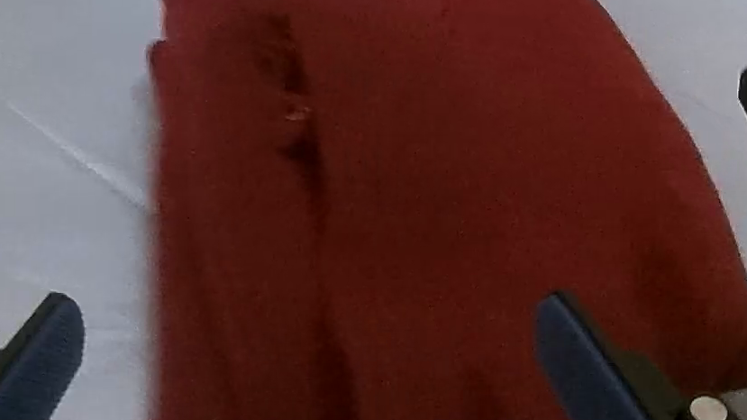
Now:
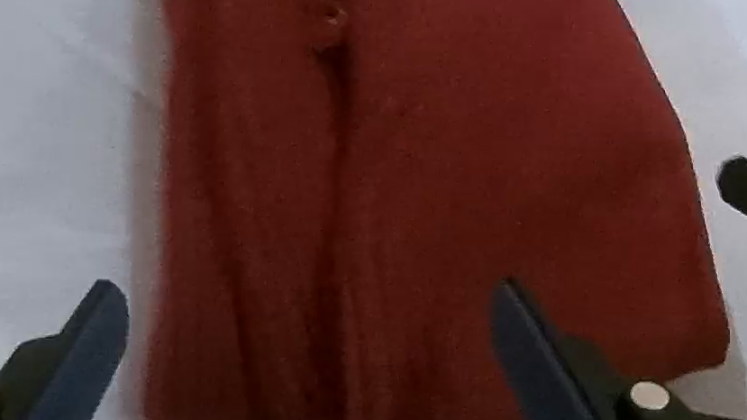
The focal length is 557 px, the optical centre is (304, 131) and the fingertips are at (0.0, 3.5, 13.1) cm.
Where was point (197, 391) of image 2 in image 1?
out of view
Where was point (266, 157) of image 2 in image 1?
[239, 254]
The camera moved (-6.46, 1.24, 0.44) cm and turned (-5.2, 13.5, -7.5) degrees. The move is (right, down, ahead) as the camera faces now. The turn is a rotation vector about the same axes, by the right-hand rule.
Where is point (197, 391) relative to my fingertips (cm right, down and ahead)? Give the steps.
Same point in image 1: out of view, so can't triangulate
Depth by eye ≈ 13.5 cm
Right of the camera ≈ -2.9 cm
Down from the camera ≈ 6.9 cm
From the fingertips = (right, down, depth) - fingertips = (-2.9, 6.9, 13.5) - (0.0, 3.5, 13.1) = (-2.9, 3.4, 0.4) cm
Between the fingers? no
